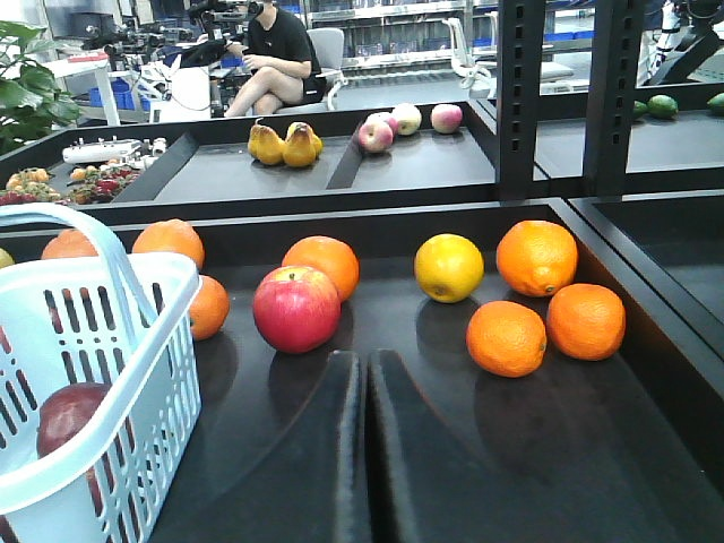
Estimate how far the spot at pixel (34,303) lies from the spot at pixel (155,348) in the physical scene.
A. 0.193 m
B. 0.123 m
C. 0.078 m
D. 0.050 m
A. 0.193 m

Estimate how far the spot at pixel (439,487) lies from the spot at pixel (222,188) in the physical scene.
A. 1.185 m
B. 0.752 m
A. 1.185 m

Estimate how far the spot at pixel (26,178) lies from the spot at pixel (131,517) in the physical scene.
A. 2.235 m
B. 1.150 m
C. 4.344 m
B. 1.150 m

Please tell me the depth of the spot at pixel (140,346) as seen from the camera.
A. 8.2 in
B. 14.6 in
B. 14.6 in

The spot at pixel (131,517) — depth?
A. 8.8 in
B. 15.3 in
B. 15.3 in

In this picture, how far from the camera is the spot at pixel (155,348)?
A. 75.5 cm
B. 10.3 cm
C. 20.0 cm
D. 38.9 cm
D. 38.9 cm

